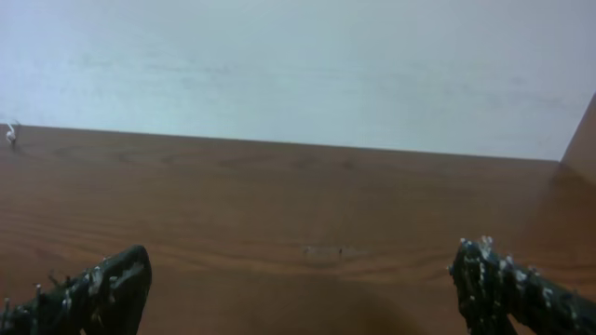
Estimate how far from the lens point 266,179 is. Reply in plain English.
Answer: The distance from the camera to point 266,179 is 502 mm.
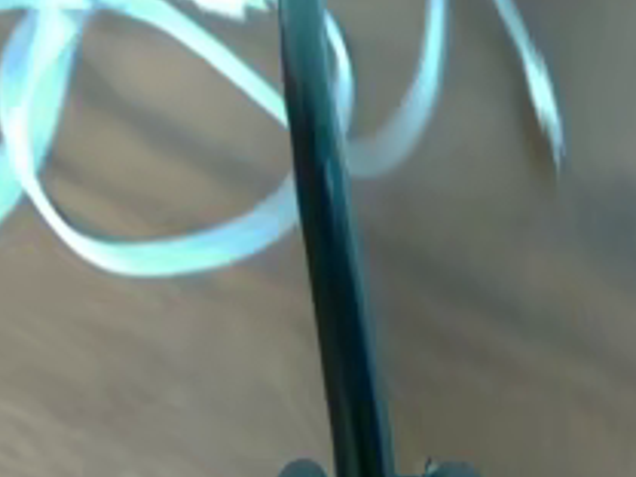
Estimate how far from the lens point 463,261 is. Reply in plain English.
Answer: The distance from the camera to point 463,261 is 279 mm.
